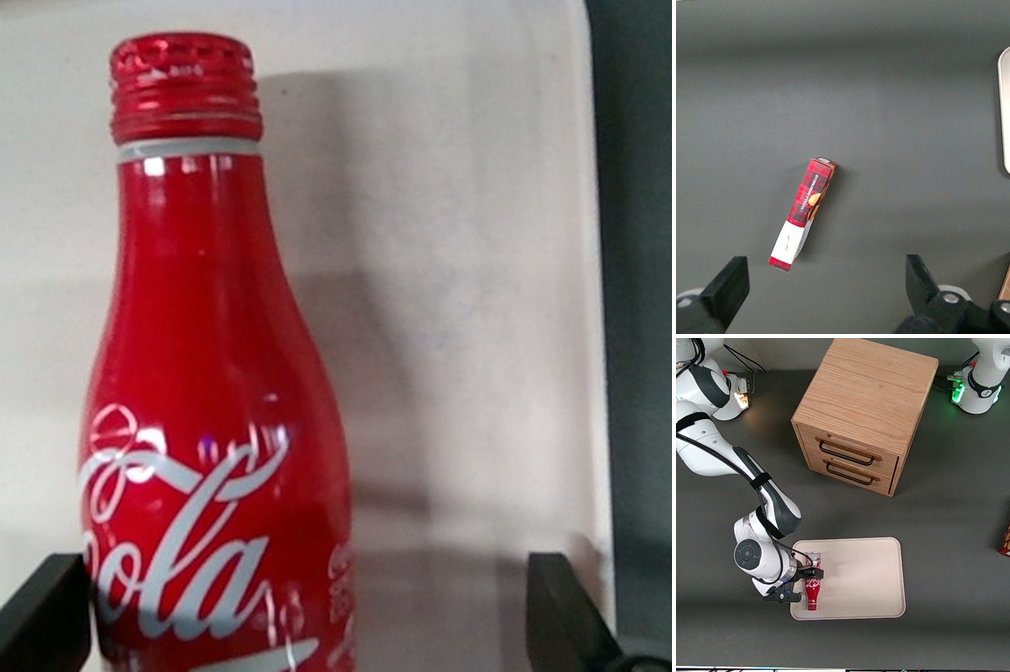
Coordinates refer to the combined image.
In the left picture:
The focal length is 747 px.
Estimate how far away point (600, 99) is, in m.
0.15
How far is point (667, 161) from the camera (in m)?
0.15
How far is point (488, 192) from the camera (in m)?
0.16
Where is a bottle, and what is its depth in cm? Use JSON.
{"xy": [213, 427], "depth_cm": 12.6}
